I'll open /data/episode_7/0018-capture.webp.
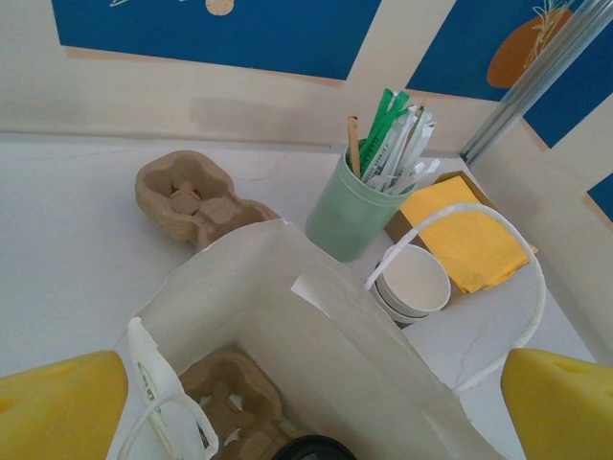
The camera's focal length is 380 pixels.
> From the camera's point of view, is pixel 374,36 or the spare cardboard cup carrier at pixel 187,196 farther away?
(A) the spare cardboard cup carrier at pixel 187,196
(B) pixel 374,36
(B)
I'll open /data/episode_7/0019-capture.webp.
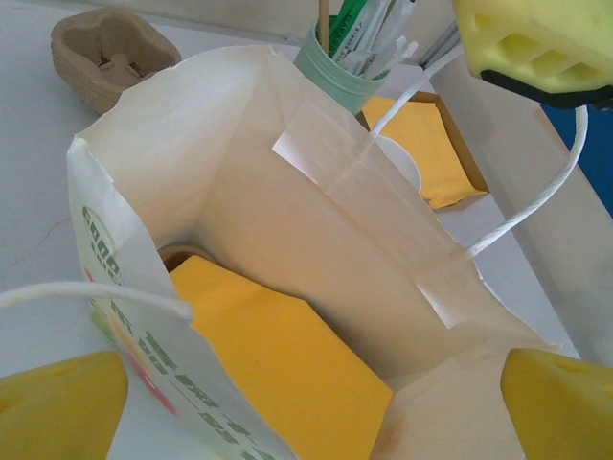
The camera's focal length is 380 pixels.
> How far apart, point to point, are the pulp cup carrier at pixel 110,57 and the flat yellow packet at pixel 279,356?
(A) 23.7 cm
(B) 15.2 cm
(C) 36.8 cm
(C)
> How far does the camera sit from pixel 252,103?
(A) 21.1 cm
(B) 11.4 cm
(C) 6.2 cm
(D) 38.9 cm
(A)
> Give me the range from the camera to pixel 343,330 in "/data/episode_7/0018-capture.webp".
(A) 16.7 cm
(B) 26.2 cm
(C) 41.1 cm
(B)
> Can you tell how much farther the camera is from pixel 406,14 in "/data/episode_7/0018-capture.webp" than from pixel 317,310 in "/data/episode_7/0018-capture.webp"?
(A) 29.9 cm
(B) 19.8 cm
(A)
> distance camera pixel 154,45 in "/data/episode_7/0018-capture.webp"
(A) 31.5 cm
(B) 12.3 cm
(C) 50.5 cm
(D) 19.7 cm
(C)
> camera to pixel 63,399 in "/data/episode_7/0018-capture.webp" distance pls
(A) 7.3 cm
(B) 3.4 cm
(A)
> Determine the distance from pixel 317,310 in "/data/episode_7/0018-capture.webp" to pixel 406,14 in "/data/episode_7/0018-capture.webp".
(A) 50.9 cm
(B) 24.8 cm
(A)
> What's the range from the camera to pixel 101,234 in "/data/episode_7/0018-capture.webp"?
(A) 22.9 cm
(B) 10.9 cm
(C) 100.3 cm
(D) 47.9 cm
(D)
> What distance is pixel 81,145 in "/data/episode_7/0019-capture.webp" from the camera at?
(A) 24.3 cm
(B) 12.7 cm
(B)
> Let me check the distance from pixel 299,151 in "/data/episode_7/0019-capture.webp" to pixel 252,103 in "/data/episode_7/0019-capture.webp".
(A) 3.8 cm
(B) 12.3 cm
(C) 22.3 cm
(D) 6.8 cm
(A)
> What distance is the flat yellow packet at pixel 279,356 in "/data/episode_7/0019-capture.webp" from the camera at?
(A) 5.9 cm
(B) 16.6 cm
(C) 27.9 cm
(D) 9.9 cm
(C)
